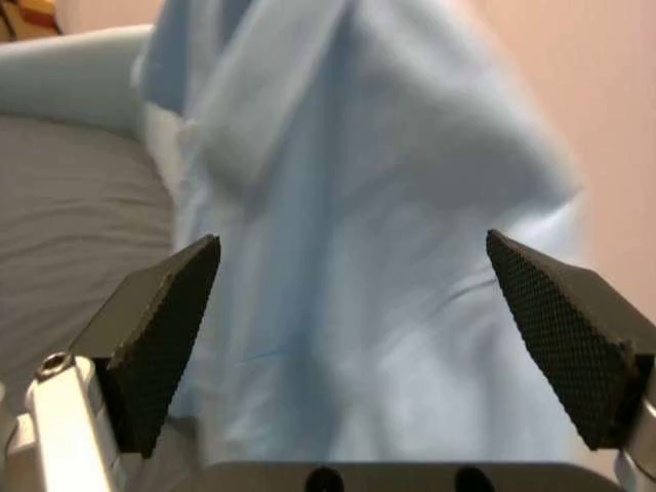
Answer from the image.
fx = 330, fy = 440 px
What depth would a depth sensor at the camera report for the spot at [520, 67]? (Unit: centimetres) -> 57.4 centimeters
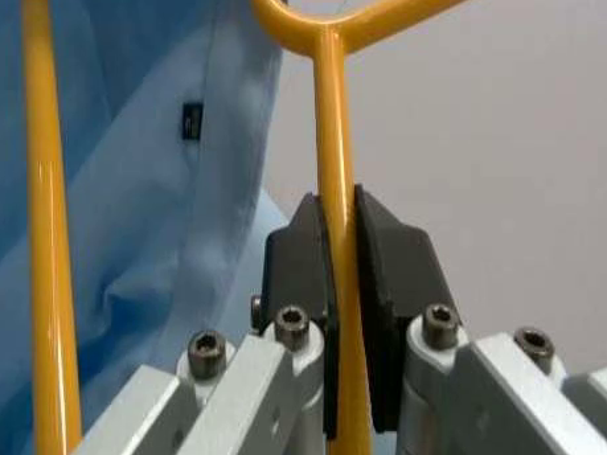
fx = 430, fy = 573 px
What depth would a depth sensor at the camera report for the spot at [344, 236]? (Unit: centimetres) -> 12.5 centimeters
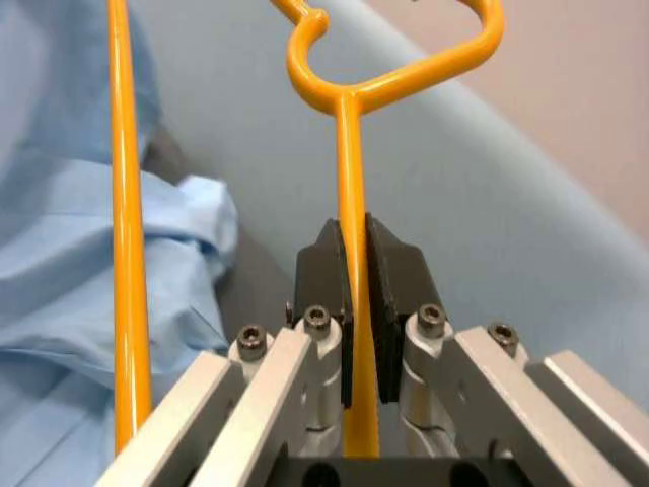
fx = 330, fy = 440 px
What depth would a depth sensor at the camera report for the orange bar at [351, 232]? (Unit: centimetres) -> 12.4 centimeters
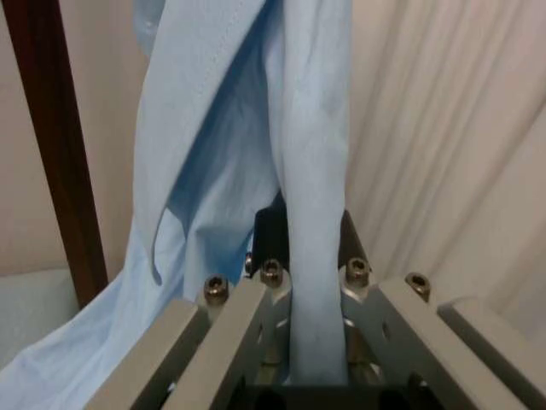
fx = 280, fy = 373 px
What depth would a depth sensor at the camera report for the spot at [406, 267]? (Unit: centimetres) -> 40.0 centimeters
